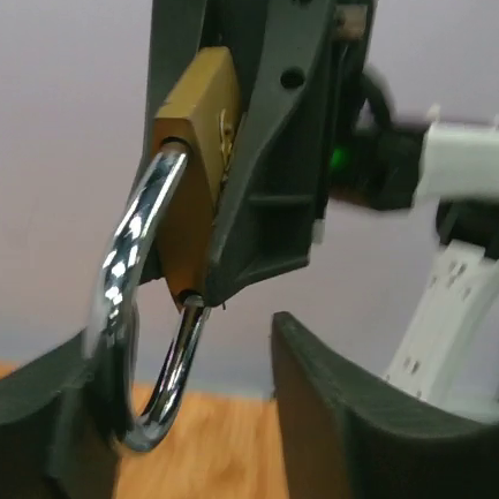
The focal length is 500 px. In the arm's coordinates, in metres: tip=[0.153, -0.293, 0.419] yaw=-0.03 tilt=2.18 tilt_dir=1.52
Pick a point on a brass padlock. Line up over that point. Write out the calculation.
Brass padlock: pixel (197, 118)
Spot straight below the gripper: (202, 317)
Offset right in the image ~ 0.001 m
Offset up in the image ~ -0.017 m (measured in the arm's xy plane; from this camera angle, the point appears above the landing spot)
Image right, in the arm's axes = (cos(yaw), sin(yaw)) = (cos(-0.03), sin(-0.03)) = (1.000, -0.030)
Image up, in the arm's axes = (-sin(yaw), cos(yaw)) = (0.030, 1.000)
Move = offset right * image right + offset up * image up = 0.001 * (1.000, -0.030) + (-0.017) * (0.030, 1.000) = (0.000, -0.017) m
Goal = tip + move = (0.153, -0.293) + (0.000, -0.017) = (0.153, -0.310) m
Length of the move = sqrt(0.000**2 + (-0.017)**2) = 0.017 m
Lined up before the move (within 0.02 m)? 0.017 < 0.02, so yes
